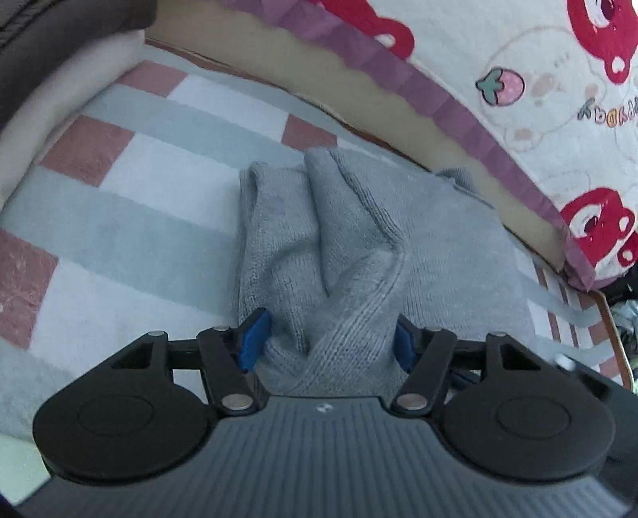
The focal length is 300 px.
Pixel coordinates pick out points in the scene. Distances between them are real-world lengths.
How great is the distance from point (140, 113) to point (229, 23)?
0.164m

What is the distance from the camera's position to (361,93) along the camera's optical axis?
35.5 centimetres

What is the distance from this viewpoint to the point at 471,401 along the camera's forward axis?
0.058 metres

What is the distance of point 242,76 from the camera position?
33.5cm

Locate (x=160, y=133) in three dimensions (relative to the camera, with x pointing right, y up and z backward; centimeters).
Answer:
(-15.0, 11.0, -23.3)

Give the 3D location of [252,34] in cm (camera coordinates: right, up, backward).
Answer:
(-8.6, 26.8, -28.8)

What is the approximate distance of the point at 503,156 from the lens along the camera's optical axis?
15.95 inches

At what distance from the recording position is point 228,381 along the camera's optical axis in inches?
2.71

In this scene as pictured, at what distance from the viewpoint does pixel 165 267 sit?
184 millimetres

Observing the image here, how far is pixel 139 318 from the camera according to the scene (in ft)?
0.518

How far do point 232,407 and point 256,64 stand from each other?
0.389 m

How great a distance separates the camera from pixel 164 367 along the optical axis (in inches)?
2.92

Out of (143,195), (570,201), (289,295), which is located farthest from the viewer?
(570,201)

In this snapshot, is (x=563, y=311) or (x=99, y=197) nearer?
(x=99, y=197)

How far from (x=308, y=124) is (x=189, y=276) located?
0.251 metres

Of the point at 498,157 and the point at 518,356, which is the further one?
the point at 498,157

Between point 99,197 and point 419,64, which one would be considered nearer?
point 99,197

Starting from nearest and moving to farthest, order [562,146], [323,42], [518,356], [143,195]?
[518,356]
[143,195]
[323,42]
[562,146]

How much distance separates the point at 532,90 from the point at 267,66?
374 mm

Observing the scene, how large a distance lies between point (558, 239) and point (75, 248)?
2.809 feet

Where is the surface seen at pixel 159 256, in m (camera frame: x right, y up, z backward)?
(-0.113, -0.003, -0.185)

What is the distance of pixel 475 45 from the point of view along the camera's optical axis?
10.71 inches

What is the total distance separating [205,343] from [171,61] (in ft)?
1.208
